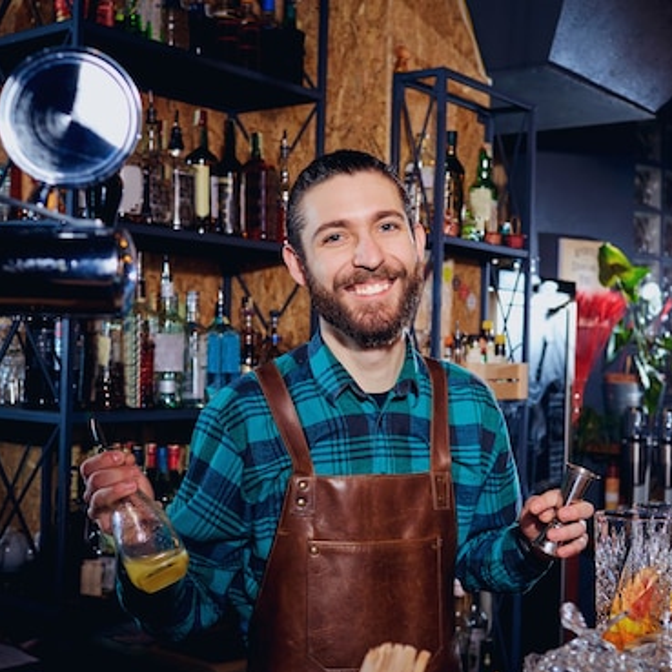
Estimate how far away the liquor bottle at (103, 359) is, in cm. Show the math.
Opposite edges: (107, 319), (103, 409)
Actual span ≈ 23.9 cm
Apparent span = sqrt((107 - 103)^2 + (409 - 319)^2) = 90 px
Focal length ≈ 1070 px
Depth = focal length * actual span / apparent span = 1070 * 23.9 / 90 = 284.1 cm
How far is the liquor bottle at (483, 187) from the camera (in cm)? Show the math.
Opposite edges: (483, 148), (482, 238)
Actual span ≈ 36.5 cm
Apparent span = sqrt((483 - 482)^2 + (238 - 148)^2) = 90 px
Depth = focal length * actual span / apparent span = 1070 * 36.5 / 90 = 433.9 cm
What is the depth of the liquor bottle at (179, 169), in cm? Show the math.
Opposite edges: (177, 110), (183, 229)
Actual span ≈ 34.1 cm
Apparent span = sqrt((183 - 177)^2 + (229 - 110)^2) = 119 px
Depth = focal length * actual span / apparent span = 1070 * 34.1 / 119 = 306.6 cm
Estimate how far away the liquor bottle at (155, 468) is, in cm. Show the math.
Opposite edges: (156, 443), (156, 499)
Actual span ≈ 16.4 cm
Apparent span = 499 - 443 = 56 px
Depth = focal length * actual span / apparent span = 1070 * 16.4 / 56 = 313.4 cm
